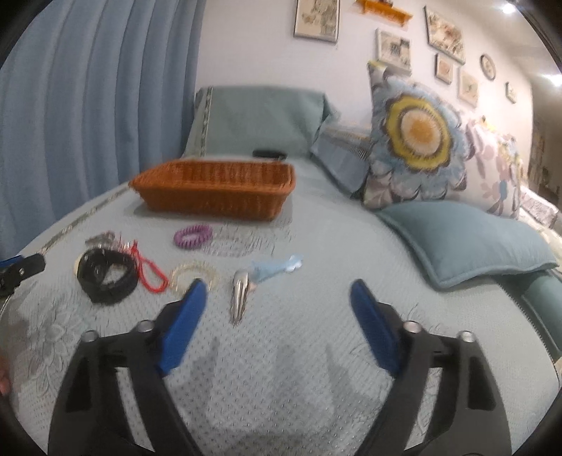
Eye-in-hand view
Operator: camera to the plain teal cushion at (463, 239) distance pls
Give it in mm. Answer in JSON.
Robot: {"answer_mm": 265}
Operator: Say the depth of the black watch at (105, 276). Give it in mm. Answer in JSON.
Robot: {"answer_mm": 182}
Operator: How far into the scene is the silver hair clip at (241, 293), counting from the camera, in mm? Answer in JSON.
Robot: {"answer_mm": 200}
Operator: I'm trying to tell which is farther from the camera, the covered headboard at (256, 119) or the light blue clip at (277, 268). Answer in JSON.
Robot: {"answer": "covered headboard"}
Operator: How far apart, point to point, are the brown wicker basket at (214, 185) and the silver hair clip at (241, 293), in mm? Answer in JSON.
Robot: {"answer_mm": 164}
